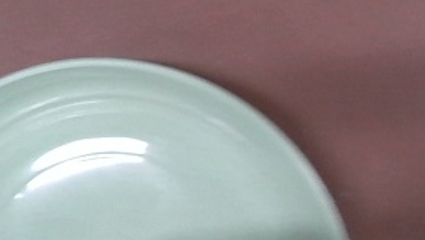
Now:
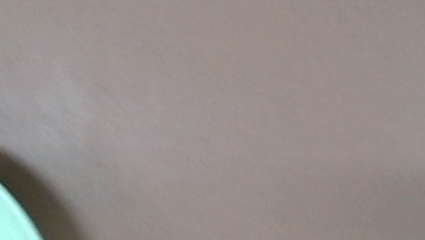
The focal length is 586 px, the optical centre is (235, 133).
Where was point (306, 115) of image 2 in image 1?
out of view
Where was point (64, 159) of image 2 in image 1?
[262, 58]
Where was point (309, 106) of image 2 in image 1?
out of view
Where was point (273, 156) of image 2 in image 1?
out of view
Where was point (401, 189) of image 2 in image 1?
out of view
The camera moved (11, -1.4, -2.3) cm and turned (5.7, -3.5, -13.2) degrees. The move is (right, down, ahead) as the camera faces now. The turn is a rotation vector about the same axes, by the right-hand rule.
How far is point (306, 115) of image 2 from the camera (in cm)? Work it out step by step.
Match in image 1: out of view, so can't triangulate
Estimated depth ~ 26.1 cm
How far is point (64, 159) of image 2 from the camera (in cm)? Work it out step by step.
Match in image 1: (262, 58)
Lens distortion: small
Without the rotation = (262, 58) rotated by (-5.7, 3.5, 13.2) degrees = (307, 128)
Shift in x = 307 - 64 = 243 px
Pixels from centre = 307 - 235 = 72 px
Depth = (focal length * move right - pixels from centre * move ahead) / shift = (586 * 11 - 72 * (-2.3)) / 243 = (6446 - (-165.6)) / 243 = 6611.6 / 243 = 27.2 cm
